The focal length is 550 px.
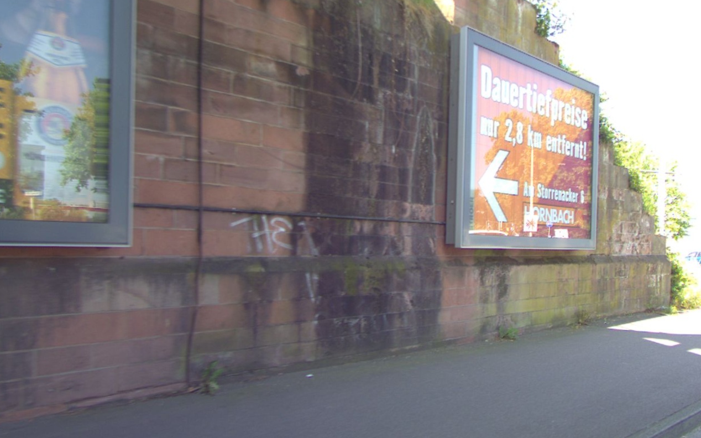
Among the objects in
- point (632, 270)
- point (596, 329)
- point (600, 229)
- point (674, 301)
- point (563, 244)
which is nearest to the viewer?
point (596, 329)

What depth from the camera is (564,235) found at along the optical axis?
181 feet

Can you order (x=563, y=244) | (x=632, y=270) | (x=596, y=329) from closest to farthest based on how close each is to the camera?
(x=596, y=329), (x=632, y=270), (x=563, y=244)

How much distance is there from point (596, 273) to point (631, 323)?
3.43ft

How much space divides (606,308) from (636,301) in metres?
1.36

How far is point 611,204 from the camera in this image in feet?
33.5

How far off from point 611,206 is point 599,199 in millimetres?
505

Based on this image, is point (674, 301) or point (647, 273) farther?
point (674, 301)

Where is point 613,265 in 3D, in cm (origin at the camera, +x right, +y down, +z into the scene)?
(553, 89, 1065)

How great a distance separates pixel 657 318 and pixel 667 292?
1.77 meters

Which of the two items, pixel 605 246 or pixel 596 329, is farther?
pixel 605 246

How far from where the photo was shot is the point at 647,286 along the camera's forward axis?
11.7 meters

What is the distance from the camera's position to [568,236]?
181 feet

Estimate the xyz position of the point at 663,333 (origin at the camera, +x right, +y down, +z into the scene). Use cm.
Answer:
(542, 181, 884)

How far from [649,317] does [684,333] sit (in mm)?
1811

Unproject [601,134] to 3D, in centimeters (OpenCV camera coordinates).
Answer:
(508, -151, 1036)

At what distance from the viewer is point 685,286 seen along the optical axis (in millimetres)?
12892

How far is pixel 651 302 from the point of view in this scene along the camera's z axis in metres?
11.7

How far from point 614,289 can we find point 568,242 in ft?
158

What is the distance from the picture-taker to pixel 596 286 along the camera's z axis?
1027 cm

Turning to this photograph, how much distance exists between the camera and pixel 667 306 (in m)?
12.4

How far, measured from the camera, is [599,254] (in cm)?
1053
